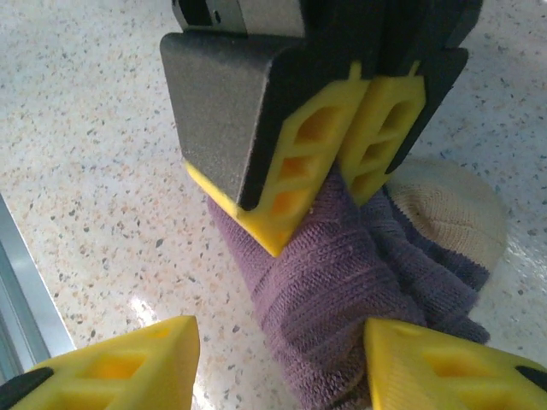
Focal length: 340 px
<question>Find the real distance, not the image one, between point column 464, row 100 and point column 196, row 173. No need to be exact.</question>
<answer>About 155mm</answer>
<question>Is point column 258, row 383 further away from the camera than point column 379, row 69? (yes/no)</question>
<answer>Yes</answer>
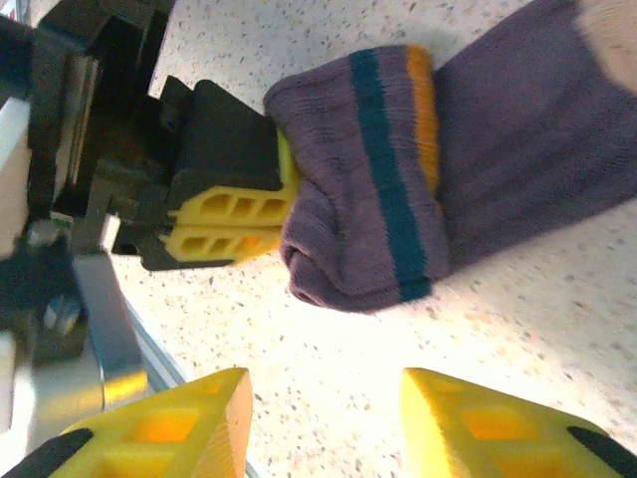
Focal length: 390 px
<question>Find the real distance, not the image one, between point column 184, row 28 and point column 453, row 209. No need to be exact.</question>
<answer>About 222mm</answer>
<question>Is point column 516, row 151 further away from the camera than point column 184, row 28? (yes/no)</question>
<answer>No</answer>
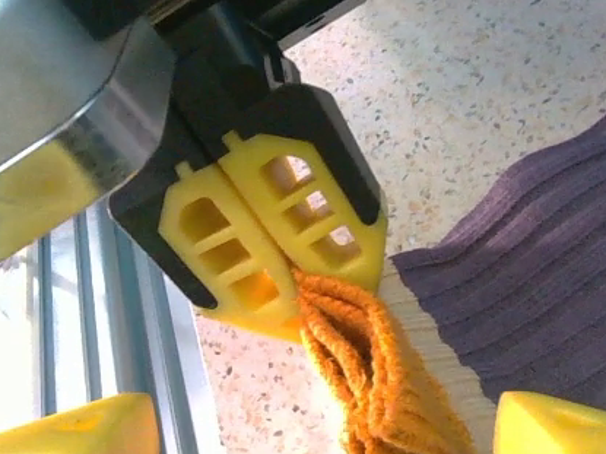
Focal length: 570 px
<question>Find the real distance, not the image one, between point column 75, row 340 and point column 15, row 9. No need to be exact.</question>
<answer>About 256mm</answer>
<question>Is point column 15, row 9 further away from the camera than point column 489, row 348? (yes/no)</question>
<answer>No</answer>
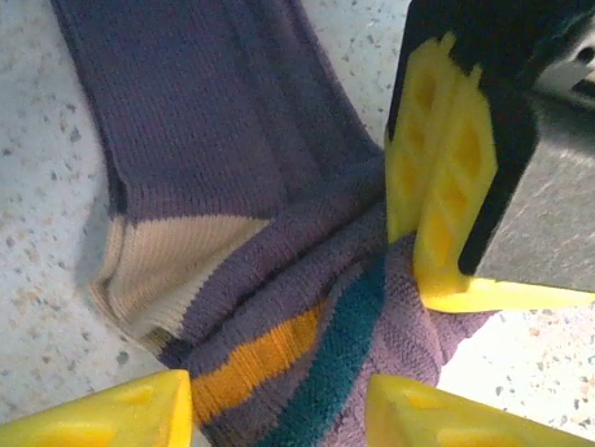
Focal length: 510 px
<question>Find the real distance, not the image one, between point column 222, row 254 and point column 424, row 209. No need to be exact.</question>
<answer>About 57mm</answer>
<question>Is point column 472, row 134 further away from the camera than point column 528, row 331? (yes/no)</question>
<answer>No</answer>
